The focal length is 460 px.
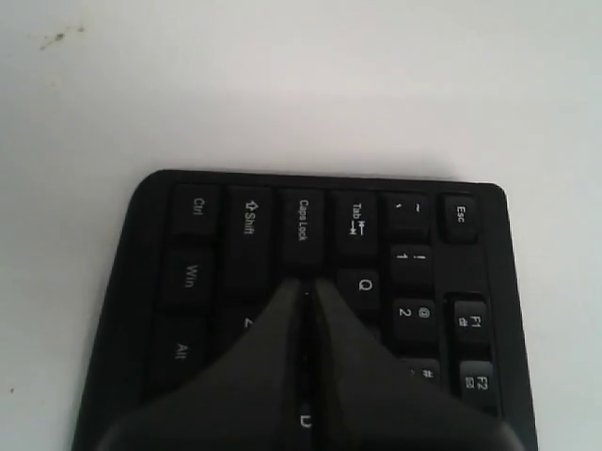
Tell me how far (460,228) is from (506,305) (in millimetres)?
30

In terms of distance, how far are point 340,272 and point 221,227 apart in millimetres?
45

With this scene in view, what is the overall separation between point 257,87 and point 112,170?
0.070 m

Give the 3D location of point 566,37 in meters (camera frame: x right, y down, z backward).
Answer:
(0.130, -0.083, -0.228)

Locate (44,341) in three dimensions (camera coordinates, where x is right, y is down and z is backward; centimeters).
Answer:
(-8.9, 4.7, -16.4)

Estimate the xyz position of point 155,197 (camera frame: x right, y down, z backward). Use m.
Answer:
(-0.053, -0.003, -0.169)

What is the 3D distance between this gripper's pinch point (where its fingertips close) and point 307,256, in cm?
4.4

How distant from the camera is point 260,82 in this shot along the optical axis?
0.676 ft

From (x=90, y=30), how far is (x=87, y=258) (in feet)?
0.341

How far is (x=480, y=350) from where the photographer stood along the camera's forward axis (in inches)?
6.07

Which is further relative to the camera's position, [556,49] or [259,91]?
[556,49]

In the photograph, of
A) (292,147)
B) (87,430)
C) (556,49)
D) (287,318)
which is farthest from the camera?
(556,49)

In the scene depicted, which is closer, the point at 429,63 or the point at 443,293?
the point at 443,293

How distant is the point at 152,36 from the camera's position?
8.23 inches

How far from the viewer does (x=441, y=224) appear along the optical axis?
0.553 feet

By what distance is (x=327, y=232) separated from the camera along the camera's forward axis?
166 millimetres

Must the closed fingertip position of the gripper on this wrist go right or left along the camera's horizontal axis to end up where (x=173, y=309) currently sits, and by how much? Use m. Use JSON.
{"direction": "left", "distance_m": 0.044}

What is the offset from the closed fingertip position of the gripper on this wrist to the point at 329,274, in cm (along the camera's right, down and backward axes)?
(0.9, -1.0, -4.1)

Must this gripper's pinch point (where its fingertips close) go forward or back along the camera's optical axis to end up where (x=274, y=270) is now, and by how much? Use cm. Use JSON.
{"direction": "forward", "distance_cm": 4.0}

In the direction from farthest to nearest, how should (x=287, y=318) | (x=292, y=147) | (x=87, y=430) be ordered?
(x=292, y=147), (x=87, y=430), (x=287, y=318)

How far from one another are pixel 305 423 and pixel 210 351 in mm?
37

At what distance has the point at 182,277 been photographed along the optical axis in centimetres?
15.7

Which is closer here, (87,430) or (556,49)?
(87,430)

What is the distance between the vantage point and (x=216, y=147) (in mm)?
194

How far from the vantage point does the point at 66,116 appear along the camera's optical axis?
7.58 inches

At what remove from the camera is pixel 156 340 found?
0.150 meters
